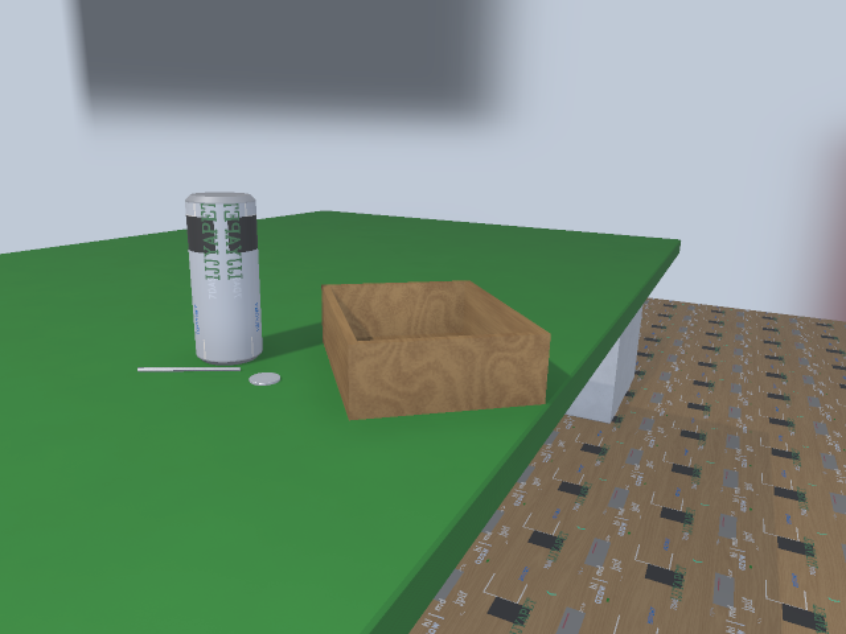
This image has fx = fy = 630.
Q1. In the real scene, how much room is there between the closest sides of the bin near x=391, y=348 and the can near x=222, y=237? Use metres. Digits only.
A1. 0.053

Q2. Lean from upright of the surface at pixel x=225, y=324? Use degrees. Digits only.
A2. 0

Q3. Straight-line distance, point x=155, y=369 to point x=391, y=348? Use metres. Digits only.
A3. 0.206

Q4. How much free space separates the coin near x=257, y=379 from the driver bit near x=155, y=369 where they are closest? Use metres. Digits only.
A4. 0.018

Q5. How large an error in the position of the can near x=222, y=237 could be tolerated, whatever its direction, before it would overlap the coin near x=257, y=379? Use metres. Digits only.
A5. 0.029

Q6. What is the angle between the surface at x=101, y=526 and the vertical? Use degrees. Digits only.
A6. 90

